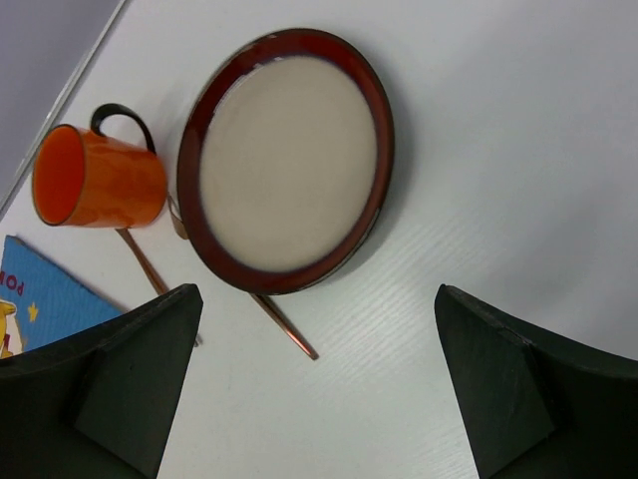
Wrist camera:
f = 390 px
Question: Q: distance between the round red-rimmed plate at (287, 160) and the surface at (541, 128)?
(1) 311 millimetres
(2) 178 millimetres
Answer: 2

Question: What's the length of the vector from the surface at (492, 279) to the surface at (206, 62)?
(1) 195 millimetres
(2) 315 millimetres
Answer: 2

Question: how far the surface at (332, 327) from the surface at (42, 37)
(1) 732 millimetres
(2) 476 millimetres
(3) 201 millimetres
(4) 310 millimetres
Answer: 2

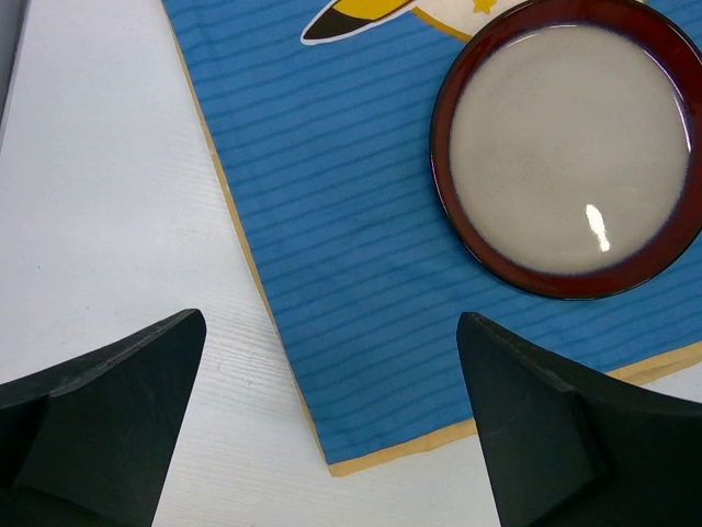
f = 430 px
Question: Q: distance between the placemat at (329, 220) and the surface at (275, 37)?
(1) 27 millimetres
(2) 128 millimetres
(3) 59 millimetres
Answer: 2

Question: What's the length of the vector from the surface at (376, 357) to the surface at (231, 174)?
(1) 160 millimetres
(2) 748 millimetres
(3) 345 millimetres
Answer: 1

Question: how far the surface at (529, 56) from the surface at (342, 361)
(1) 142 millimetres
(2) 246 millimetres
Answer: 2

